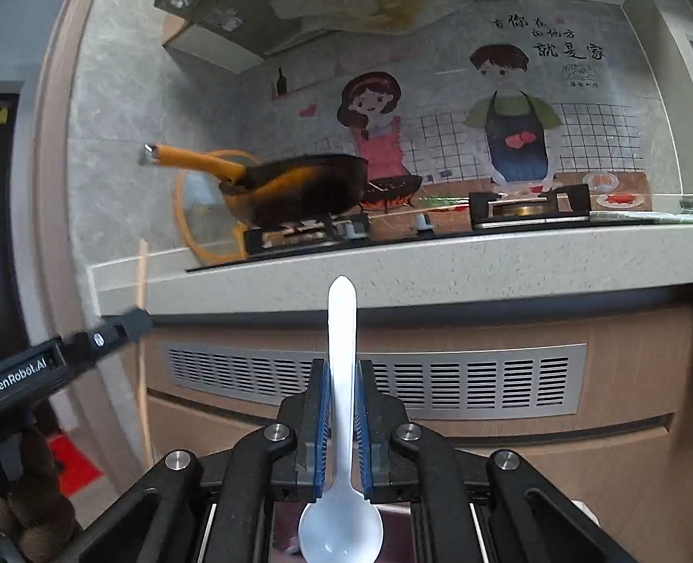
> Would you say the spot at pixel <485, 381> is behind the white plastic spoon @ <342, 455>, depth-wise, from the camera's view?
Yes
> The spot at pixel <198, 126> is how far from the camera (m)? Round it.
Somewhere near 0.81 m.
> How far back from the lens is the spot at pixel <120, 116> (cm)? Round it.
Roughly 56 cm from the viewpoint.
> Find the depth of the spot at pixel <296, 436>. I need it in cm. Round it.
8 cm.
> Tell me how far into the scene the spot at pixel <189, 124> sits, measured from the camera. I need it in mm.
771 mm from the camera.
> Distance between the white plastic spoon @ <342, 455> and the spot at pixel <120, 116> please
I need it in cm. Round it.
84 cm
